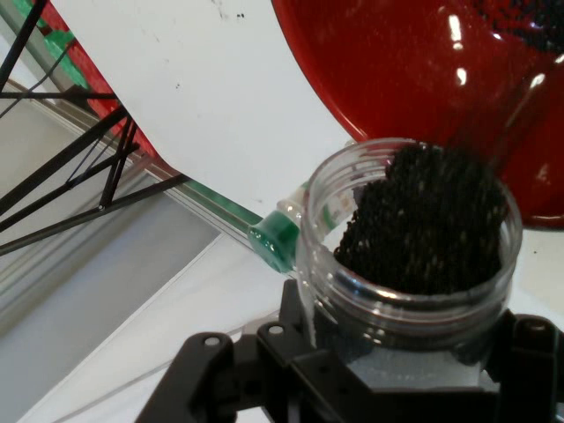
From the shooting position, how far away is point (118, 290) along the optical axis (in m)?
1.045

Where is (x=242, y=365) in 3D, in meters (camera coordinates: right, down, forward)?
(-0.010, 0.038, 0.133)

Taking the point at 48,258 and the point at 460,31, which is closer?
the point at 460,31

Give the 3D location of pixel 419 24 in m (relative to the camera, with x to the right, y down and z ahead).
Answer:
(0.059, -0.081, 0.231)

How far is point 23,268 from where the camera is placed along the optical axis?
3.749 ft

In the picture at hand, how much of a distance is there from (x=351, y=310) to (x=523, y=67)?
0.136 metres

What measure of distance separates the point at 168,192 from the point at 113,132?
275mm

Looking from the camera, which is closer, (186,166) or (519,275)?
(519,275)

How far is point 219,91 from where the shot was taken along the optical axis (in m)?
0.493

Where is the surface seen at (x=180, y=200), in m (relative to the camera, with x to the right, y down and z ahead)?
(-0.213, -0.024, 1.115)

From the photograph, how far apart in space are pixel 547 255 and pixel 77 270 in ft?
3.395

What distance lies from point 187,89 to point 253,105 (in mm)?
126

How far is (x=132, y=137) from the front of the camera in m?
0.949

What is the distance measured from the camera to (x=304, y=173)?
480mm

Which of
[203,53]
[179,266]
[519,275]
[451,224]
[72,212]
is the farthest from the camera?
[72,212]

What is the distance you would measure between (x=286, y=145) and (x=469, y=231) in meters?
0.322

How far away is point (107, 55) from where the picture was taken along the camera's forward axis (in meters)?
0.683

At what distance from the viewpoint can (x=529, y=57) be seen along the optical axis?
0.693 ft

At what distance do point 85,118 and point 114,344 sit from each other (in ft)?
2.846

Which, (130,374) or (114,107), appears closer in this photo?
(130,374)

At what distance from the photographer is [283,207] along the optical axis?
33.4 cm

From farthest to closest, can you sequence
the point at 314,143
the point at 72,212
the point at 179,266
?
1. the point at 72,212
2. the point at 179,266
3. the point at 314,143

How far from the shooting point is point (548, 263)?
0.307 m
